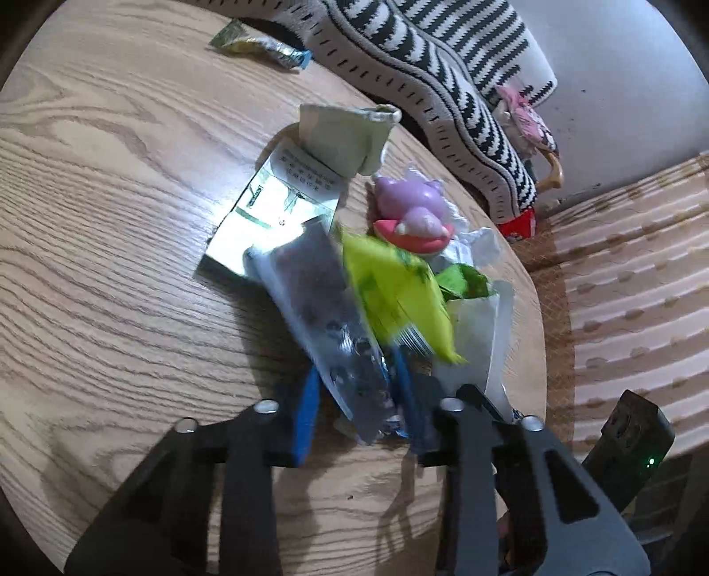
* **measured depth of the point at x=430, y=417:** 8 centimeters
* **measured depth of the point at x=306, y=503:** 12 centimeters
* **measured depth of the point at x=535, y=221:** 189 centimeters
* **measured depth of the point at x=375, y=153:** 16 centimeters
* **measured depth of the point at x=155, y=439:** 8 centimeters
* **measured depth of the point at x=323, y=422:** 14 centimeters
